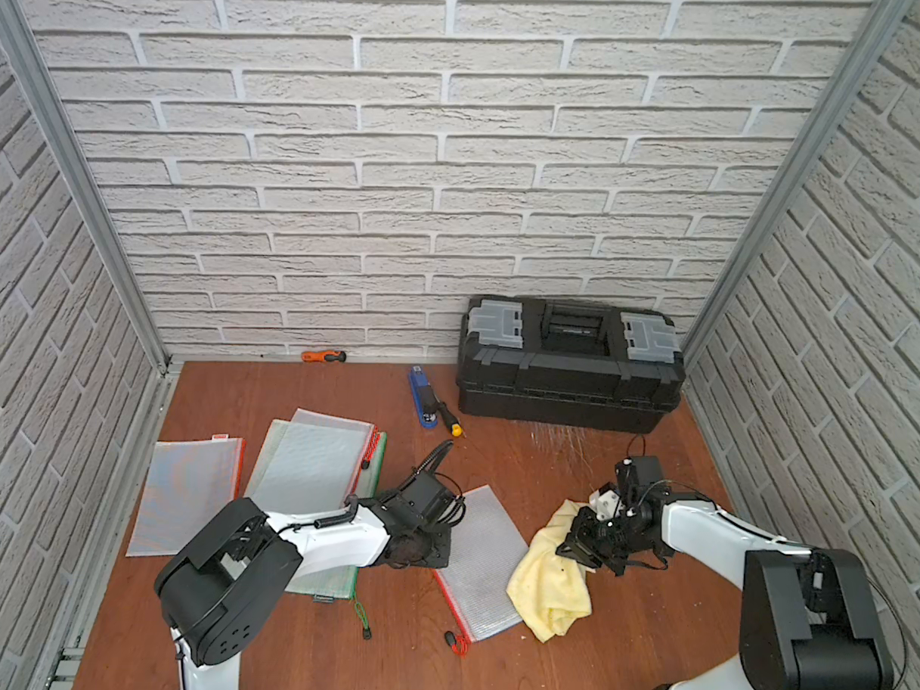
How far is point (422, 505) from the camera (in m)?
0.74
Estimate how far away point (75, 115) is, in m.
0.86
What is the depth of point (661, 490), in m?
0.77
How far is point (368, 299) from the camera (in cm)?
115.5
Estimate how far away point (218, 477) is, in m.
1.01
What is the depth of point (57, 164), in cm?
88.5
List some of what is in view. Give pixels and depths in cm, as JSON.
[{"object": "orange black tool", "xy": [306, 356], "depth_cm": 123.7}, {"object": "black plastic toolbox", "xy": [523, 358], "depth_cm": 100.3}, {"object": "blue utility knife", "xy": [425, 396], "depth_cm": 115.8}, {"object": "yellow black screwdriver", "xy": [455, 427], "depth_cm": 109.3}]
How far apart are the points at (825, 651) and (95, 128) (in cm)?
114.9
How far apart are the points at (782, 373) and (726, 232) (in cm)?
28.2
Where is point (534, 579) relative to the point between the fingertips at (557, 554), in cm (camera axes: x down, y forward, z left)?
3.9, -1.5, 4.3
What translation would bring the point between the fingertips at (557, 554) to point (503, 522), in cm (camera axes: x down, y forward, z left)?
-4.1, 6.7, 7.9
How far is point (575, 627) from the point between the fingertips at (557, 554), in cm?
11.7
